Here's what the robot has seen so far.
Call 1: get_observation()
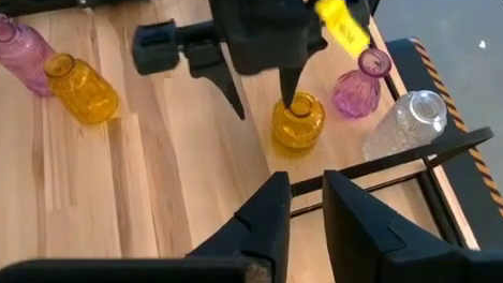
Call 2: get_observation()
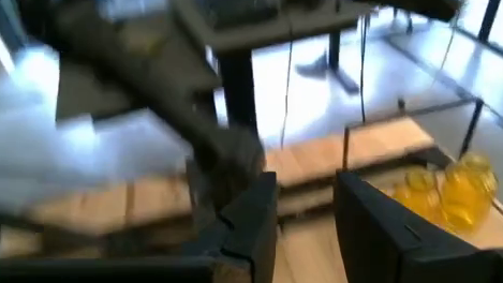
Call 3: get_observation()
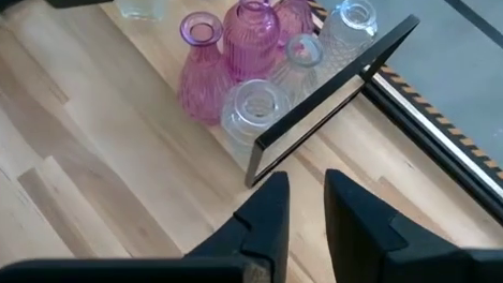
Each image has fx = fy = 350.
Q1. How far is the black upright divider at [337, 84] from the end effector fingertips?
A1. 200 mm

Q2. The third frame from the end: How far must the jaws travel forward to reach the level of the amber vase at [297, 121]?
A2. 258 mm

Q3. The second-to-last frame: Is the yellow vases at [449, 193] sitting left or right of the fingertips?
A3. right

